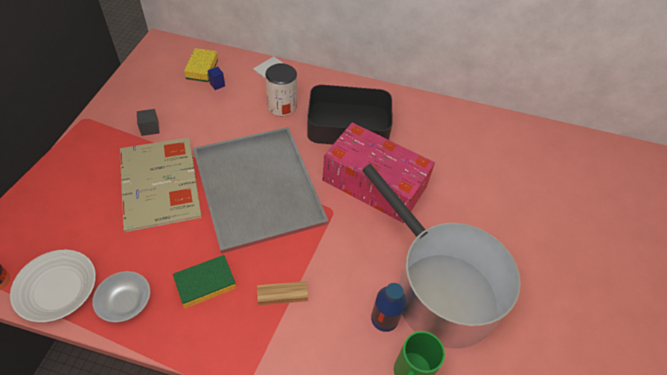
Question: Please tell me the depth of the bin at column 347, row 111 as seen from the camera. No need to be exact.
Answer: It's about 50 inches away.

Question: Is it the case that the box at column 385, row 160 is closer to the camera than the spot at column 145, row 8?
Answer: yes

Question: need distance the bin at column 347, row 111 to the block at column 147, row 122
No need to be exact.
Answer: I'd say 19 inches.

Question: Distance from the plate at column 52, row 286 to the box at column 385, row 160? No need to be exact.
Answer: About 27 inches, straight-line.

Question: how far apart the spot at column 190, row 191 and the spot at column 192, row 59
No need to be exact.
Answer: Around 16 inches, point to point.

